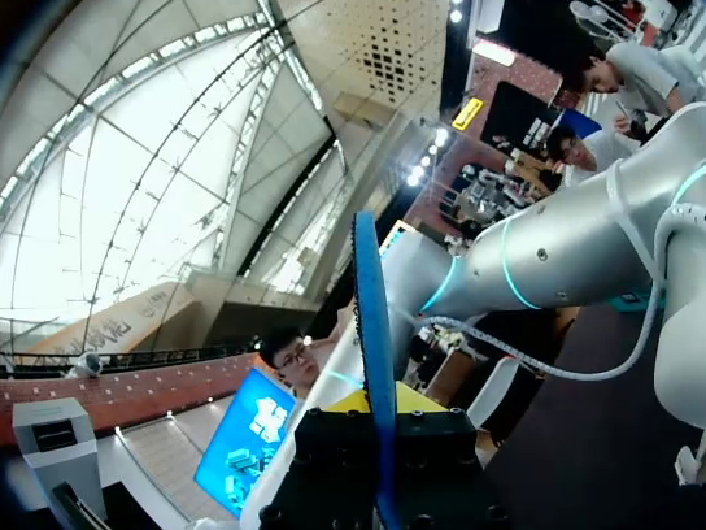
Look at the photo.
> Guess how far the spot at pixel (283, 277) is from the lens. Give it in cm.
The distance from the camera to the spot at pixel (283, 277) is 680.2cm.
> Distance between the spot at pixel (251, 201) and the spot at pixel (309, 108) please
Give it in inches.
The spot at pixel (251, 201) and the spot at pixel (309, 108) sit about 96.1in from each other.
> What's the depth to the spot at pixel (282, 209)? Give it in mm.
The camera is separated from the spot at pixel (282, 209) by 6015mm.
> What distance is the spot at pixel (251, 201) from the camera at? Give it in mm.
Measured from the camera, the spot at pixel (251, 201) is 5256mm away.
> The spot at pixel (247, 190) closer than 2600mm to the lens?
No
